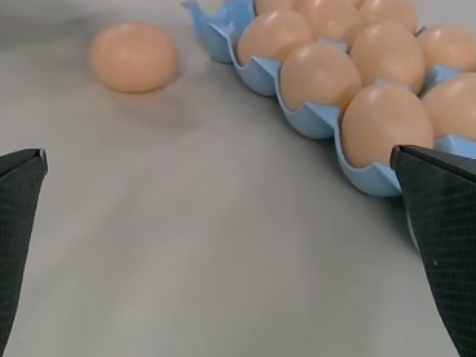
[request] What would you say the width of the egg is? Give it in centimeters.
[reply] 5.1
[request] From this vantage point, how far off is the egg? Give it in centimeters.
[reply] 28.1
